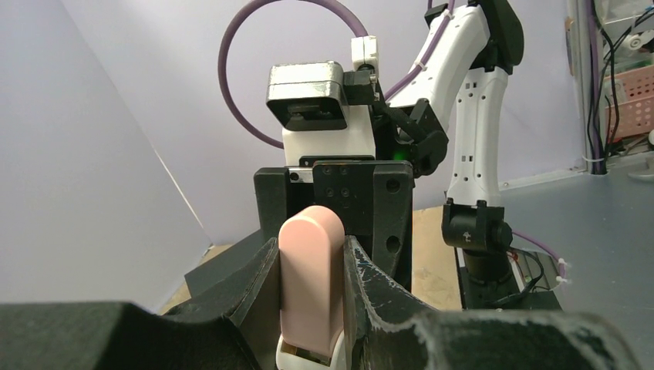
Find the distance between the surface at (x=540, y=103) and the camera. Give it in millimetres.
662 mm
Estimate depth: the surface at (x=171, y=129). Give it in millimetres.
888 mm
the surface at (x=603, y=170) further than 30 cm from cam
yes
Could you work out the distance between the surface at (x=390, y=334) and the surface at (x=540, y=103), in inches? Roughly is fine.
30 in
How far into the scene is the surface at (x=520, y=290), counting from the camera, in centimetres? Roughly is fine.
49 cm
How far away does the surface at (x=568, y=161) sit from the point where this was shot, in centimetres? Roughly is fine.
70 cm
